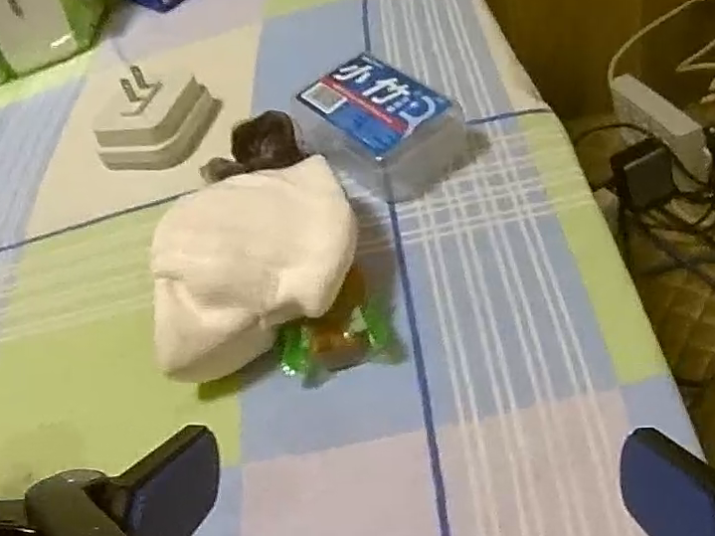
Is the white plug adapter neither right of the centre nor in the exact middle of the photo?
Yes.
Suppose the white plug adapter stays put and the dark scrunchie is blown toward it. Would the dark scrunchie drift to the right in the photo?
No.
